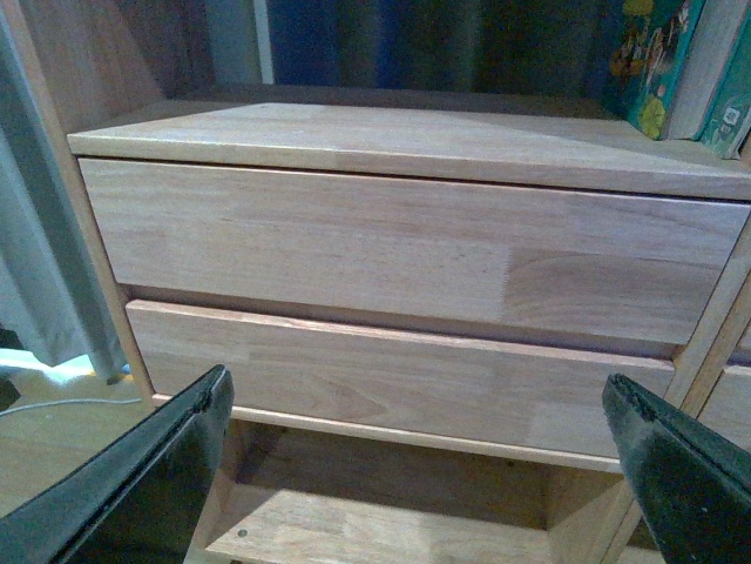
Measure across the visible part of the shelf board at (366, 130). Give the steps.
Real size ≈ 52.9 cm
Edges: (131, 114), (711, 154)
Size in pixels = √((711 − 131)² + (154 − 114)²) = 581 px
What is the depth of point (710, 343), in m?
0.40
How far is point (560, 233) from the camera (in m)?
0.37
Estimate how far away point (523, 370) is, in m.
0.44
